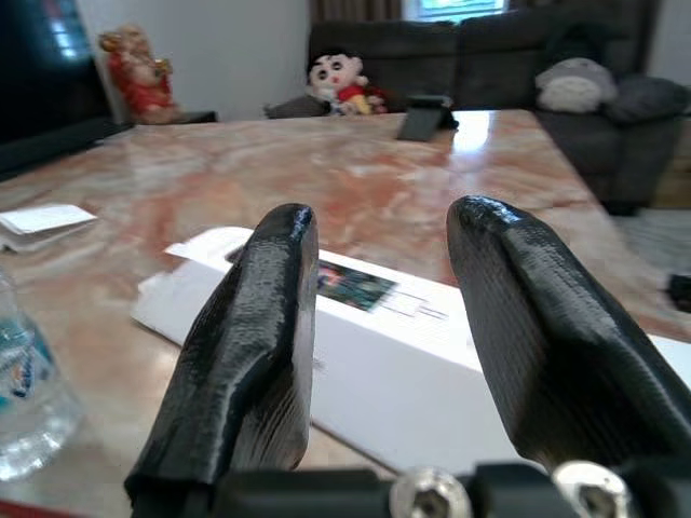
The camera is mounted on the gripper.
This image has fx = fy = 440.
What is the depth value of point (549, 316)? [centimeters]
6.0 centimeters from the camera.
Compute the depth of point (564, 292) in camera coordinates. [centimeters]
About 6.1 centimeters from the camera.
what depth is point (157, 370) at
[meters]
Looks like 0.276 meters.
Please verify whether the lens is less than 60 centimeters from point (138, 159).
no
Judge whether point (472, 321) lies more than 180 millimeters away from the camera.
no
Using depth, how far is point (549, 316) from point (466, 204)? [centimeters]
Around 3.8 centimeters, point to point.
